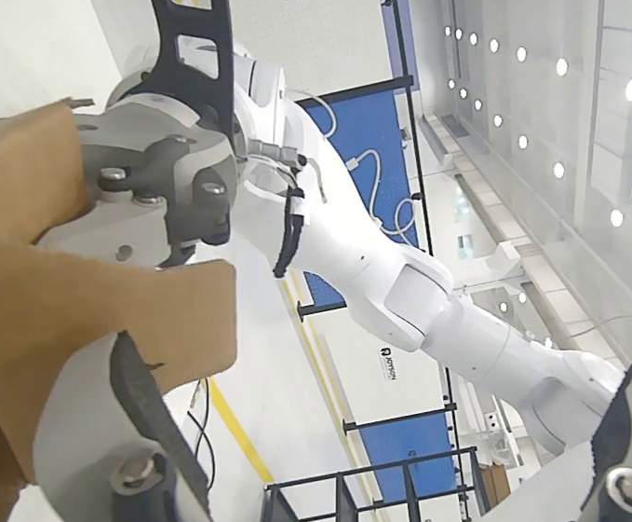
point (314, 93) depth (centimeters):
292.0
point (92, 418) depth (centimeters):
9.0
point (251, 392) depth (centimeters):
239.1
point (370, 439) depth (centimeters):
383.1
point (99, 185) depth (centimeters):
16.4
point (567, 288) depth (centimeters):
533.5
